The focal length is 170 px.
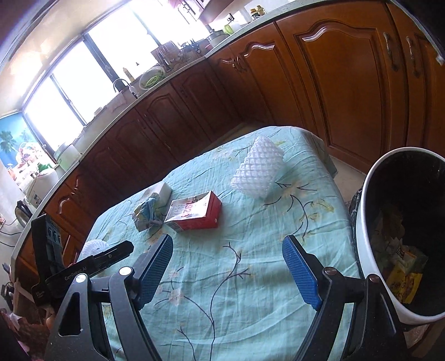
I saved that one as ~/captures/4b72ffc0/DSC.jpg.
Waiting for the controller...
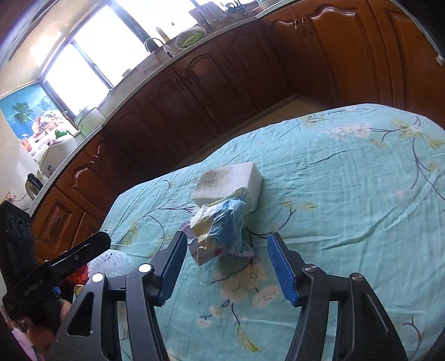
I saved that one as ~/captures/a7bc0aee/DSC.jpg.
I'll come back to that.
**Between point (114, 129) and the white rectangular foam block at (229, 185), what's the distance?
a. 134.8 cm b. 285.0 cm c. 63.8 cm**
a

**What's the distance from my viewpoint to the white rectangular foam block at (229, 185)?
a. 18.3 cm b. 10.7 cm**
a

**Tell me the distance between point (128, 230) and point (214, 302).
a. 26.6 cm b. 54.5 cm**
a

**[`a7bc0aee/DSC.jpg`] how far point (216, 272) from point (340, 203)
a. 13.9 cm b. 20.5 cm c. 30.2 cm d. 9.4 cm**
a

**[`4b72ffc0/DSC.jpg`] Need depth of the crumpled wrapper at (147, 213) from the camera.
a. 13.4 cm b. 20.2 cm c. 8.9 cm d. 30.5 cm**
d

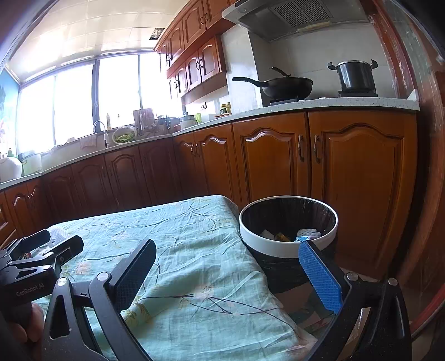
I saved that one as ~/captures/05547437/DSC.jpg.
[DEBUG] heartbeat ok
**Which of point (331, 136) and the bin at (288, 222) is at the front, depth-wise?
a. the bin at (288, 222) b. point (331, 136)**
a

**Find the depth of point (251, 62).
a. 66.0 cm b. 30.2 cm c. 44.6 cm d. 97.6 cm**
d

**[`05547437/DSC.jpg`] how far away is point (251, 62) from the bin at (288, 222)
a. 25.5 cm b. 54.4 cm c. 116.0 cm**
c

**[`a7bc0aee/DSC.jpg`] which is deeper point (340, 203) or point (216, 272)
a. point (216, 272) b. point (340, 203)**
a

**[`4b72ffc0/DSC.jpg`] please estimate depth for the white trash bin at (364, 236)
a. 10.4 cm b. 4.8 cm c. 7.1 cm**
a

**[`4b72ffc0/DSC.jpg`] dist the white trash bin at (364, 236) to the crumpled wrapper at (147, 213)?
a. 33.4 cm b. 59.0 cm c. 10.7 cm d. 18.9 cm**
a

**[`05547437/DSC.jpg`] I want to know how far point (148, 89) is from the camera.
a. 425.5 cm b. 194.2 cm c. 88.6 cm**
b

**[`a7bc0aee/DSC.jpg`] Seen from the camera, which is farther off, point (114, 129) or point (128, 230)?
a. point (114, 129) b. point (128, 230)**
a

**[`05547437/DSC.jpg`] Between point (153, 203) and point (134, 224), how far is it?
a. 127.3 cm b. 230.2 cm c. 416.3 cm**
a

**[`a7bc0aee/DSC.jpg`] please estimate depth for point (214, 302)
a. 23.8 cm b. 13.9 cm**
b

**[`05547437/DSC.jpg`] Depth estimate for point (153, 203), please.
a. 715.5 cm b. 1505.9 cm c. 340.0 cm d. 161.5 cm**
d

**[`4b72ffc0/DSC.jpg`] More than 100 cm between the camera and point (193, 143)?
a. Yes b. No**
a

